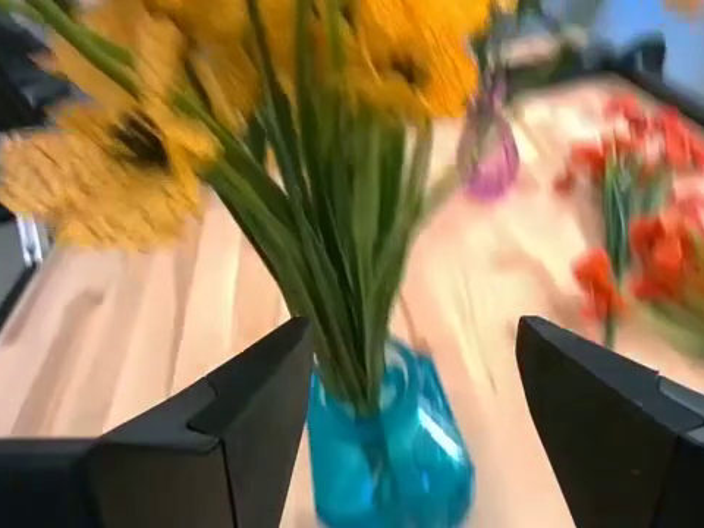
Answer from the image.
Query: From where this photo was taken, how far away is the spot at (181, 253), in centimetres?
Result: Roughly 50.5 centimetres.
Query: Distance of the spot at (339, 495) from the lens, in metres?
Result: Roughly 0.204 metres.
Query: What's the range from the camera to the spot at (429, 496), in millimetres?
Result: Roughly 198 millimetres.
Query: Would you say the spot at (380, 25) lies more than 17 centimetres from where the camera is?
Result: Nope.
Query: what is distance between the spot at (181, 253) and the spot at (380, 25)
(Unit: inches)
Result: Roughly 17.2 inches.
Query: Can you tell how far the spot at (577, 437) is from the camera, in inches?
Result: Roughly 3.1 inches.
